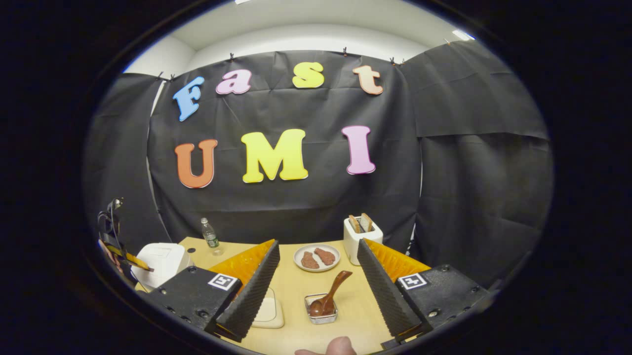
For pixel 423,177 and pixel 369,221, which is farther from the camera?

pixel 423,177

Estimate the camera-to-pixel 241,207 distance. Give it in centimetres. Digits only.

80.8

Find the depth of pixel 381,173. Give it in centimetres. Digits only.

90.0

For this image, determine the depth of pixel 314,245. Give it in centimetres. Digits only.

70.9

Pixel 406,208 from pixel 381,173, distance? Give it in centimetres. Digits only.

33.1

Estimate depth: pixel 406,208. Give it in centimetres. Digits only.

92.1

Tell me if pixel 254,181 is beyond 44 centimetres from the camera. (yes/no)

Yes

